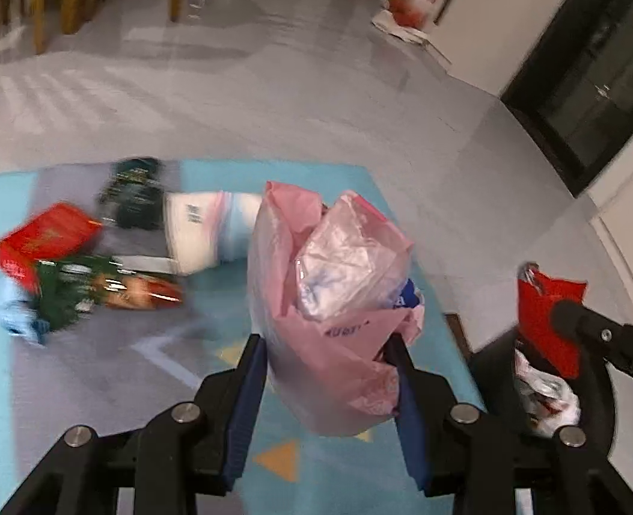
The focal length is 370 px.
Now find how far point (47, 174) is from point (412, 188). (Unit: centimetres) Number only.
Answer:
93.4
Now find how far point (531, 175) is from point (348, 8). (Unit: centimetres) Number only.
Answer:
174.7
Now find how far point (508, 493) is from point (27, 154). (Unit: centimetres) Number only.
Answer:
99.8
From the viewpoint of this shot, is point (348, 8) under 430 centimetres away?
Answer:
yes
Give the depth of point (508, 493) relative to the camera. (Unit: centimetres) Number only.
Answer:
4.7
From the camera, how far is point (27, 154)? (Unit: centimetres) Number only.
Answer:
66.4
